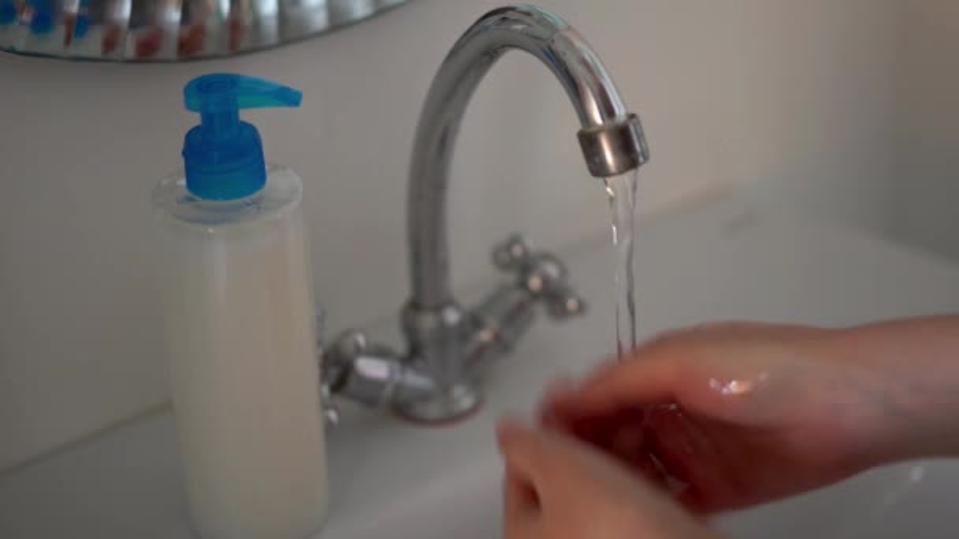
the chrome tap handle located at x=540, y=276 distance from the faucet base located at x=444, y=405	83 mm
point-to-point distance the spot at pixel x=68, y=123–the blue dispenser nozzle located at x=227, y=136	114 mm
larger camera distance the chrome tap handle located at x=540, y=276 or the blue dispenser nozzle located at x=227, y=136	the chrome tap handle
the spot at pixel x=65, y=388 to the spot at pixel x=254, y=393 straight line	134 mm
farther from lens, the spot at pixel x=16, y=33 or the faucet base located at x=444, y=405	the faucet base located at x=444, y=405
the spot at pixel x=68, y=123 depth	799 mm
the spot at pixel x=254, y=393 camera distance	769 mm
viewer distance to the spot at pixel x=65, y=388	855 mm
